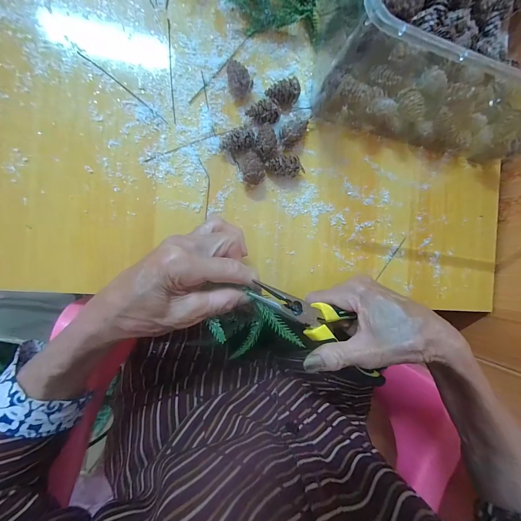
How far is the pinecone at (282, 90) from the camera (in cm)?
28.2
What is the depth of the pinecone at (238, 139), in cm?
27.0
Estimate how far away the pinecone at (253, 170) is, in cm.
27.2
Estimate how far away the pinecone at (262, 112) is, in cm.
27.3
